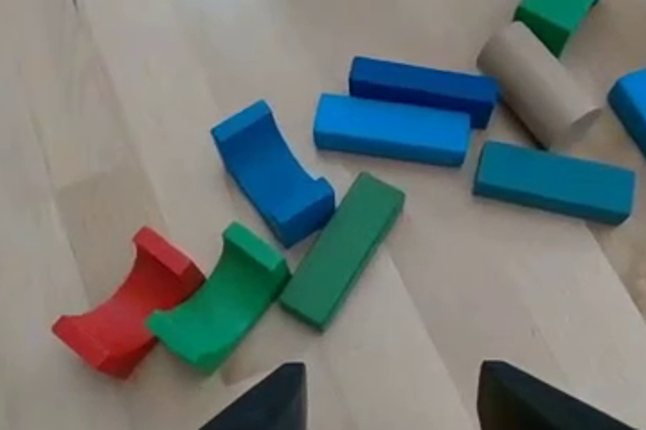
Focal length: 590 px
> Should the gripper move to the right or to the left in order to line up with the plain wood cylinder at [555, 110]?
right
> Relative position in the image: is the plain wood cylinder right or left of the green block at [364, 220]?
right
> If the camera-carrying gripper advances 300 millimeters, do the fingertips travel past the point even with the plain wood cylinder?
yes
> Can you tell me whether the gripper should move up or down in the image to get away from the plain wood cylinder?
down
